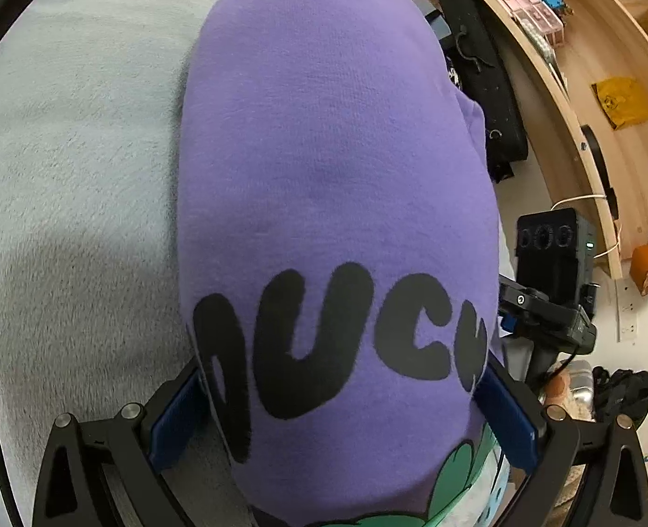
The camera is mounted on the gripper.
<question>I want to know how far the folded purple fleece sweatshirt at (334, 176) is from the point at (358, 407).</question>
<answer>6.4 centimeters.</answer>
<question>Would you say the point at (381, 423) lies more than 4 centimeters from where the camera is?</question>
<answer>Yes.</answer>
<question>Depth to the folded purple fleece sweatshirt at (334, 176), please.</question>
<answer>7.9 centimeters.</answer>
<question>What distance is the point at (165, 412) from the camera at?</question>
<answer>7.2 centimeters.</answer>
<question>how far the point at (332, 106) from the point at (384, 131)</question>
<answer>1.8 centimeters.</answer>
